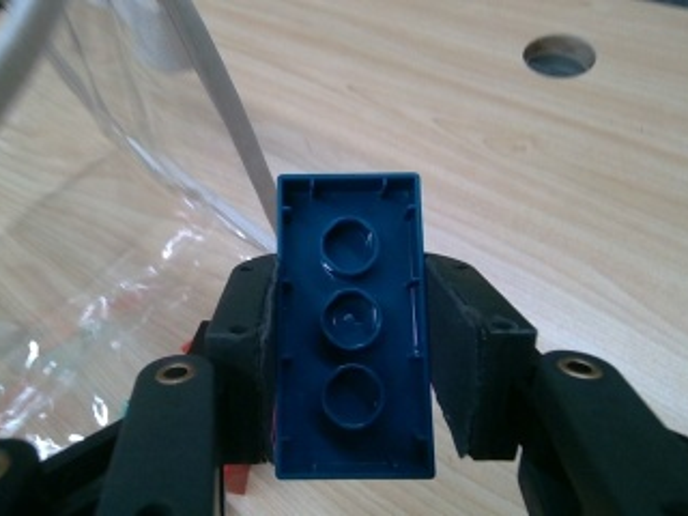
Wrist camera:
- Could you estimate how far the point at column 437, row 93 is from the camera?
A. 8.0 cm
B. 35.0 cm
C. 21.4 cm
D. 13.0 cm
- B.
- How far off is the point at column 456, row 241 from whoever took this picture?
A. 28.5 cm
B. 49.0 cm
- A.
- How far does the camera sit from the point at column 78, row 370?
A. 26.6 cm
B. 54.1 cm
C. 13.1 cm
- A.
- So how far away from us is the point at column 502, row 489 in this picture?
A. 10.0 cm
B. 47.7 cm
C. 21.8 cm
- C.
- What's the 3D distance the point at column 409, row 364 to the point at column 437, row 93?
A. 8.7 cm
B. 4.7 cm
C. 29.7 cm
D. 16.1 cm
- C.
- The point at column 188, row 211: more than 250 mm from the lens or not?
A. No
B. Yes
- B.
